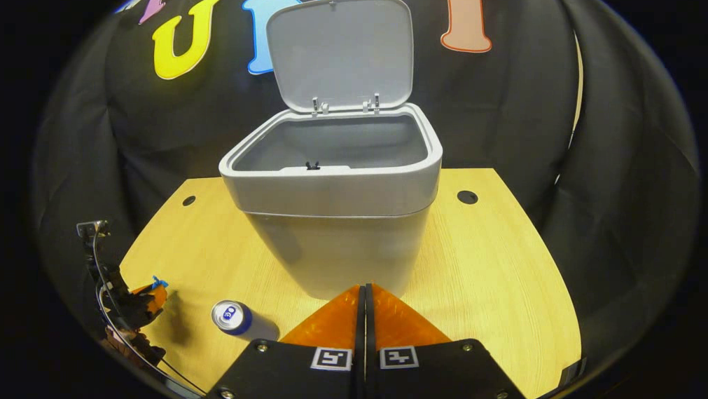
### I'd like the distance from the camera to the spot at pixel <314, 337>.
8.2cm.

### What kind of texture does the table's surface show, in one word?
Woodgrain

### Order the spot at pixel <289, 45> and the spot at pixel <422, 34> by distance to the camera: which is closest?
The spot at pixel <289, 45>.

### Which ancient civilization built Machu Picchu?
The Inca

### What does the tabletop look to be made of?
It looks like light-coloured wood.

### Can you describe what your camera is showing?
A grey bin with its lid open stands on a light wooden table beside a can lying on its side, with dark cloth and colourful letters behind and gripper fingers in front.

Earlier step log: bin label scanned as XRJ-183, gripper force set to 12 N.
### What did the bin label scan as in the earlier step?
XRJ-183

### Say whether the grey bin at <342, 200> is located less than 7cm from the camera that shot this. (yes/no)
No.

